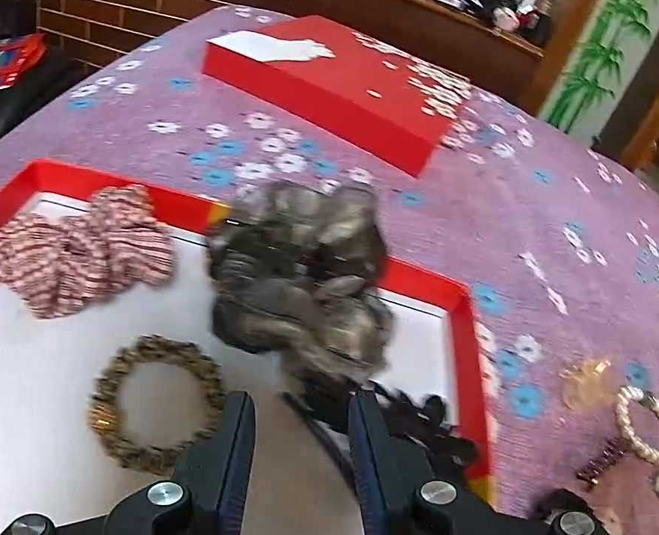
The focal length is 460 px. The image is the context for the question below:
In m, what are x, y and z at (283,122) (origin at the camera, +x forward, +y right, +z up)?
(0.385, -0.039, 0.126)

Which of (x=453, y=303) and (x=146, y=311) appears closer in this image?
(x=146, y=311)

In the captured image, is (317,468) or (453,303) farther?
(453,303)

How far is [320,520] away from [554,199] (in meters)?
0.424

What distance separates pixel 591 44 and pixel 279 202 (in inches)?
36.12

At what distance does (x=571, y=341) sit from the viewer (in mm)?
302

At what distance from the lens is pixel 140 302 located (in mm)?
208

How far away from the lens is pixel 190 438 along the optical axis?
16.7 centimetres

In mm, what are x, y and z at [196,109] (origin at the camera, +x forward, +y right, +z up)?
(359, -110, 134)

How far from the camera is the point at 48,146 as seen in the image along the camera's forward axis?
0.272m

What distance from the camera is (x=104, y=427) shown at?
0.154m

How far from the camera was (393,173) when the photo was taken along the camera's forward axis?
14.91 inches

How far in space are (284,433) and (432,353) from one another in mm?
99

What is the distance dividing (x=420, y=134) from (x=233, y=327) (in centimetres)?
25.0

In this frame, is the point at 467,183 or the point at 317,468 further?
the point at 467,183

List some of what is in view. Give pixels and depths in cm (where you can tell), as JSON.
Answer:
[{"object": "comb clip", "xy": [415, 425], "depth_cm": 16.9}, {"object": "leopard band", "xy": [157, 403]}]

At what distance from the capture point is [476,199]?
15.59 inches

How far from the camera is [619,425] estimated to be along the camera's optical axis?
259 millimetres
